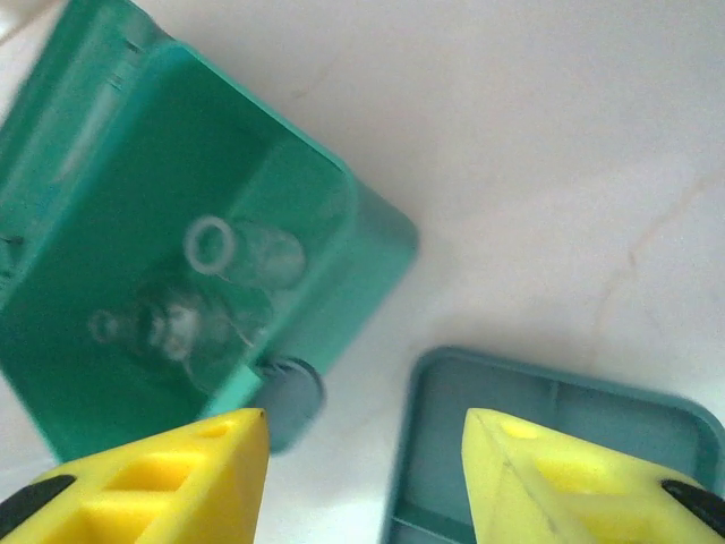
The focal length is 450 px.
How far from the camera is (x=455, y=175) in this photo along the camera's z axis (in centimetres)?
29.3

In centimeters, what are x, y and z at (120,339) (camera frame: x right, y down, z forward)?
(-18.4, 5.2, 33.9)

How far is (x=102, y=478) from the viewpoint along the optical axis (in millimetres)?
64

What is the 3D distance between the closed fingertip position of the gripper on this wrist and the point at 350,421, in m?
0.222

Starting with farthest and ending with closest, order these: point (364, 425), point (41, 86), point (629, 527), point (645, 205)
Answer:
point (41, 86)
point (364, 425)
point (645, 205)
point (629, 527)

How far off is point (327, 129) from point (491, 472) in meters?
0.296

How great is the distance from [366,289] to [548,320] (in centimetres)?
11.0

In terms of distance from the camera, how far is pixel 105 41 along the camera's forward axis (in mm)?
325

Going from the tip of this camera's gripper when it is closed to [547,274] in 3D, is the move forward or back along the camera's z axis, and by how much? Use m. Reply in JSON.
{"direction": "forward", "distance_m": 0.171}

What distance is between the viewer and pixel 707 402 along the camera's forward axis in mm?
231

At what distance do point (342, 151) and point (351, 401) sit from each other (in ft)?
0.587

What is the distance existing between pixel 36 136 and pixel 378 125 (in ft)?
0.902

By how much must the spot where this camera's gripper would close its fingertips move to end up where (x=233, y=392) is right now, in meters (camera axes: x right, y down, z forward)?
(-0.057, 0.020, 0.103)

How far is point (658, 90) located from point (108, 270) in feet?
1.207

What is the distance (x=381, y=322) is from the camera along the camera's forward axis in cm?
30.3

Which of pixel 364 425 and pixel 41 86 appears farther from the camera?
pixel 41 86

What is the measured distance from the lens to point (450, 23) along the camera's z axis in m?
0.303

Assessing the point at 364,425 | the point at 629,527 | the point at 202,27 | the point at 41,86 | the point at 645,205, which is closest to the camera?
the point at 629,527

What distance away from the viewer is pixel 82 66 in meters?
0.333

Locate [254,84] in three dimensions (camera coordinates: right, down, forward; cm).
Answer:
(-8.7, -15.3, 36.2)

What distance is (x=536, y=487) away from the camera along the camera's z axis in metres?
0.061

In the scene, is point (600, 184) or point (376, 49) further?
point (376, 49)

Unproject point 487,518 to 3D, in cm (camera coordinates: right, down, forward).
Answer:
(2.2, 4.3, 7.8)

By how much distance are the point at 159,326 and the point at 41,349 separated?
0.258ft

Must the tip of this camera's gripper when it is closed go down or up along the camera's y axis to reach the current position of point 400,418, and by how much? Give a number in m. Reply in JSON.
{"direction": "down", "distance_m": 0.063}

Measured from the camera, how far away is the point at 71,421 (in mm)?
259

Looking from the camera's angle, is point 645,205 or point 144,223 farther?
point 144,223
